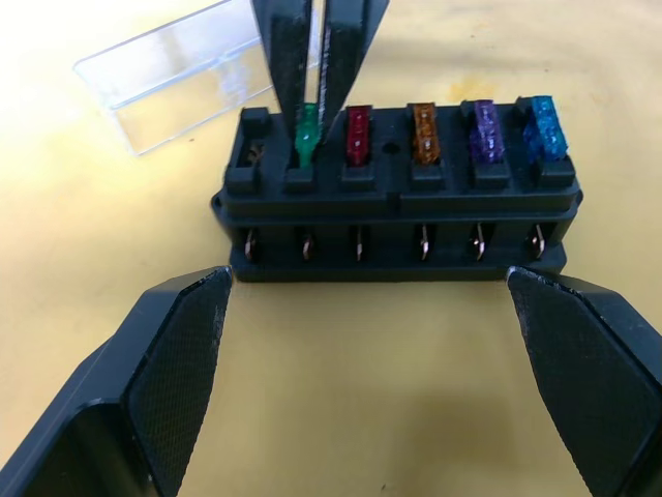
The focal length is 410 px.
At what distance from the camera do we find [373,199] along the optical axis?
0.351ft

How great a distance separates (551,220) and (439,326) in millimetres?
42

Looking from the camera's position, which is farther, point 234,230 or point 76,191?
point 76,191

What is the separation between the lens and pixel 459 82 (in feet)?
0.578

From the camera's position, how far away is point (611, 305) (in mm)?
70

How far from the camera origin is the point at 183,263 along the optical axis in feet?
0.431

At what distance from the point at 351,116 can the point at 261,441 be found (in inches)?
3.47

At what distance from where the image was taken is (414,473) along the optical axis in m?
0.093

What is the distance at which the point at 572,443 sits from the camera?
0.243 feet

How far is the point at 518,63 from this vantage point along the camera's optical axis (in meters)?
0.181

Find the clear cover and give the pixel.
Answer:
[176, 71]

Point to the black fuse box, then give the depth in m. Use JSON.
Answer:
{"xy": [397, 211], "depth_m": 0.112}

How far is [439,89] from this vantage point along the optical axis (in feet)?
0.571

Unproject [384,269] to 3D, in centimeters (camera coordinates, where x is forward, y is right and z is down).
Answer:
(12.0, 1.6, 0.7)

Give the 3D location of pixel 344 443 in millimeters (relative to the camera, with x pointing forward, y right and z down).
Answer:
(98, 4, 47)

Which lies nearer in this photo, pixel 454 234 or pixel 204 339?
pixel 204 339

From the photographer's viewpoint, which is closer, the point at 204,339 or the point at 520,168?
the point at 204,339

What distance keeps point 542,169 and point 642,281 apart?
0.049 metres
